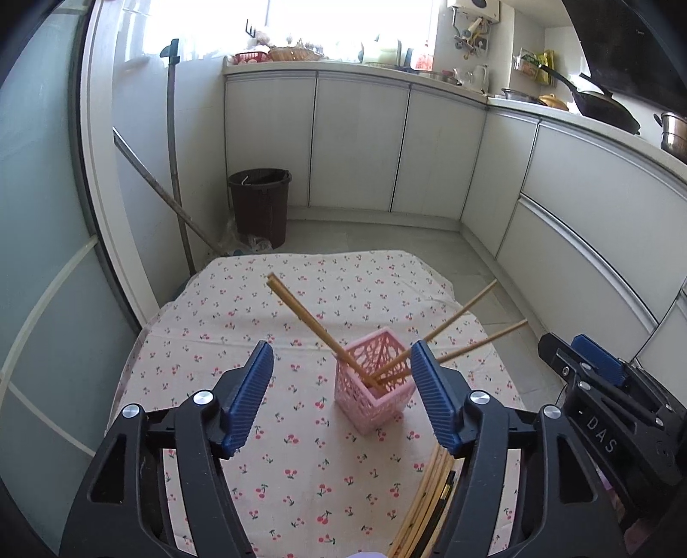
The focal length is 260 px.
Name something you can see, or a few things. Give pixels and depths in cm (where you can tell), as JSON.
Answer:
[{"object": "brown bin", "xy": [259, 206], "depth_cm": 92.4}, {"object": "pink lattice holder", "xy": [372, 393]}, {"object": "cherry-print tablecloth", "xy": [240, 326], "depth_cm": 40.6}]

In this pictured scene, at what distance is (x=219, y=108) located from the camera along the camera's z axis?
2.769 feet

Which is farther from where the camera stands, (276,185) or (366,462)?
(276,185)

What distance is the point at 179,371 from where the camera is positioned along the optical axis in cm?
32.2

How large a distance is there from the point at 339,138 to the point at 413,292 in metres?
0.845

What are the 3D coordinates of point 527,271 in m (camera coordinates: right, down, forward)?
(0.688, -0.036, 0.819)

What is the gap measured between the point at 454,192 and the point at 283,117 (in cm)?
90.3

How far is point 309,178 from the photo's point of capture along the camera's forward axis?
1.148 metres

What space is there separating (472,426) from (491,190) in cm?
123.6

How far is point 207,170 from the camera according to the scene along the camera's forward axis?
0.868 meters

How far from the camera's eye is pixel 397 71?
843mm

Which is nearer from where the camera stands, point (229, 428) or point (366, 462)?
point (229, 428)

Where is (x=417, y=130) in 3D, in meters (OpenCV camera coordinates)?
(0.335, -0.676, 1.023)

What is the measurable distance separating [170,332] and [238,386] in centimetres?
39.8

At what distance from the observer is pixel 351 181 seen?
1.174 meters

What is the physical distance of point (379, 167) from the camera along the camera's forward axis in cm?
113.5

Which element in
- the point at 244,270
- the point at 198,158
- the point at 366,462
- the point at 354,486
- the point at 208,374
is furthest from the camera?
the point at 198,158

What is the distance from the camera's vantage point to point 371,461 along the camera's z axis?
0.260 m
